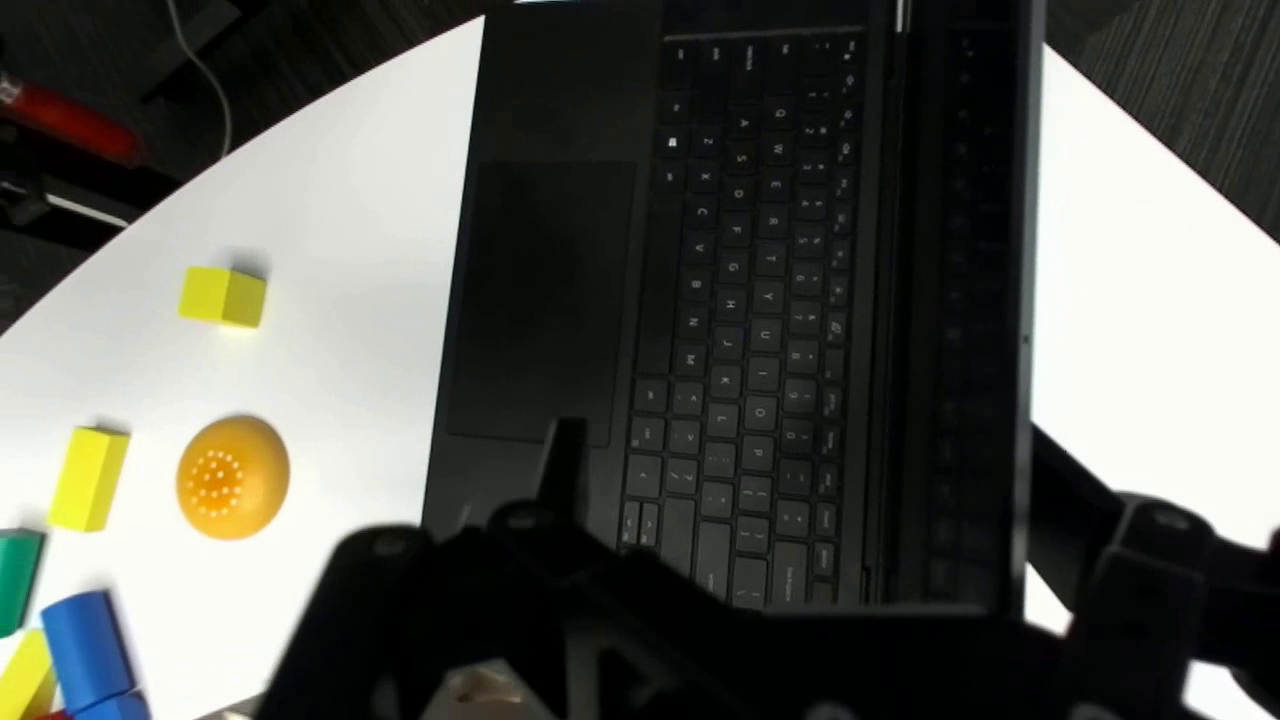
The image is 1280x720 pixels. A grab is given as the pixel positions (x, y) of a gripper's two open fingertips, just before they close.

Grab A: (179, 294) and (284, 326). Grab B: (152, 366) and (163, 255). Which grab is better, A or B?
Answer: A

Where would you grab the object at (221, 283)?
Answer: [[222, 360], [242, 246]]

